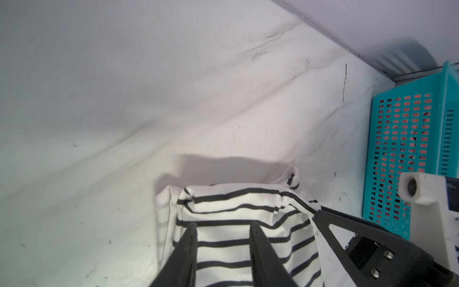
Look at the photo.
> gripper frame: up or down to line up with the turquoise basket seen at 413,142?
down
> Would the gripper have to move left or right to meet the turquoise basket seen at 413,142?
right
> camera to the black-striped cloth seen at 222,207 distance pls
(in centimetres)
16.2 centimeters
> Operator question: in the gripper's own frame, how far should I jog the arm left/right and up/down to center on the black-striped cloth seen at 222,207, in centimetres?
left 0.2 centimeters and down 4.0 centimeters
